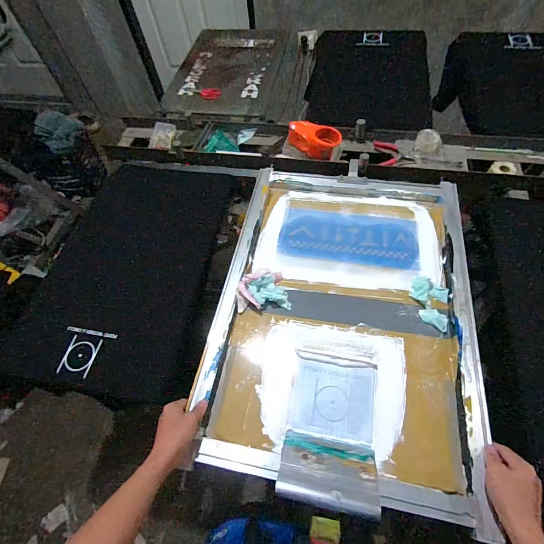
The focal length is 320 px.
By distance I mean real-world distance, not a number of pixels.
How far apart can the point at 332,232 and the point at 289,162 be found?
0.928ft

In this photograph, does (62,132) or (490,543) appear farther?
(62,132)

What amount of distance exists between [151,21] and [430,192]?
2341 mm

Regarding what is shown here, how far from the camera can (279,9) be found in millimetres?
1878

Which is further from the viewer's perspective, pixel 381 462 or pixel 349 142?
pixel 349 142

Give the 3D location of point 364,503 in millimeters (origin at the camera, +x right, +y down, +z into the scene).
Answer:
(135, 338, 467)

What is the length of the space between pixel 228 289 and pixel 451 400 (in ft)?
1.625

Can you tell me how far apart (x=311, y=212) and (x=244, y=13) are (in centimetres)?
179.3

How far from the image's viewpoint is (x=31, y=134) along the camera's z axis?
2087 mm

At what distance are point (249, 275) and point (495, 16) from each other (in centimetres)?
210.0

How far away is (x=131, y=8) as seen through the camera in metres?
2.127

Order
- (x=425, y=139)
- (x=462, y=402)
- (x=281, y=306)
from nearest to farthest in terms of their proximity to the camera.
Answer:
(x=462, y=402), (x=281, y=306), (x=425, y=139)

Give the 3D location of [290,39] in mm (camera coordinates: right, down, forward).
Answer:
(113, -1429, 1969)

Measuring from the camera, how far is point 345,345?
0.667 metres

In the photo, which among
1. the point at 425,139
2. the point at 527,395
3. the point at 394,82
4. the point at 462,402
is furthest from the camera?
the point at 527,395

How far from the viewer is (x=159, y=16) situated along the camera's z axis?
7.019 feet

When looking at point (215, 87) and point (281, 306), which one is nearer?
point (281, 306)

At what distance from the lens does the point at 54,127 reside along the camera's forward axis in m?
2.116

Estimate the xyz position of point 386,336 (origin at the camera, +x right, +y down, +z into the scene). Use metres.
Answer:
(0.239, 0.136, 0.672)

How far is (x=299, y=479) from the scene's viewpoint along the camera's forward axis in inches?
19.51

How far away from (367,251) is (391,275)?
0.082 metres

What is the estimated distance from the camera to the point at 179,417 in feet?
1.815

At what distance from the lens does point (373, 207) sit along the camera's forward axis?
87.0cm
